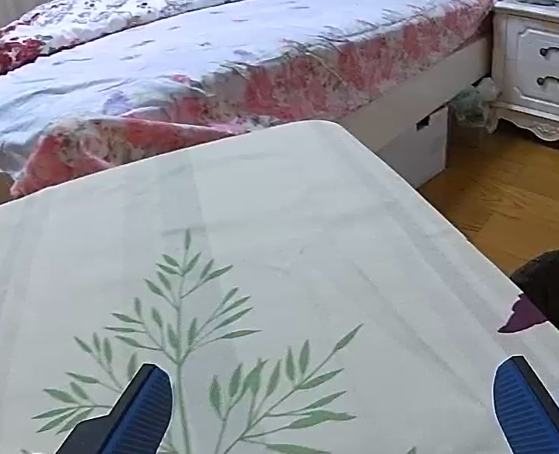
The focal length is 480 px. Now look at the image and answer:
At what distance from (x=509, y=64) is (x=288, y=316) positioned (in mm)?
1727

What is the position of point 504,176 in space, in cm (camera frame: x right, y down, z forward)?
(77.5, -18.2, 151.6)

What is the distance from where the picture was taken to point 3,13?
227.4 cm

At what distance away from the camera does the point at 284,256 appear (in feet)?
0.973

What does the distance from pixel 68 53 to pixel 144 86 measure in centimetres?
64.7

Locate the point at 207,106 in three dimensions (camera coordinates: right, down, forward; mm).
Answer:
(-119, -197, 761)

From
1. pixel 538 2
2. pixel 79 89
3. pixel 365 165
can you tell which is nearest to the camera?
pixel 365 165

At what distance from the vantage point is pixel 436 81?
1.375 metres

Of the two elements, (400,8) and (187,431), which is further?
(400,8)

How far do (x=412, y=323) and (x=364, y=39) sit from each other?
94.1 centimetres

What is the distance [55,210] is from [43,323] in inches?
5.87

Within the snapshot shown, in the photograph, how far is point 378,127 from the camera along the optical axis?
120.3cm

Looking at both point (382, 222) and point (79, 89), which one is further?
point (79, 89)

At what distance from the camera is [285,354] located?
23.2 centimetres

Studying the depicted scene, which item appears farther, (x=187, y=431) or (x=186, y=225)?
(x=186, y=225)

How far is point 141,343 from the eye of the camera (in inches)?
9.89

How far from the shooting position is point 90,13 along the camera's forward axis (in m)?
1.666

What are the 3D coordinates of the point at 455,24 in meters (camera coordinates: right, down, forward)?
(0.538, -0.646, 1.337)

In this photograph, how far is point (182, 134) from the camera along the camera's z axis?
0.678m

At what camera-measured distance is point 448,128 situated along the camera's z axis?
1.528 metres

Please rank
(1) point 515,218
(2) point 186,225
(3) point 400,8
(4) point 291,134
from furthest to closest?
(1) point 515,218, (3) point 400,8, (4) point 291,134, (2) point 186,225

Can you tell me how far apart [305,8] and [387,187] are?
3.444ft

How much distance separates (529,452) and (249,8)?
1437 mm
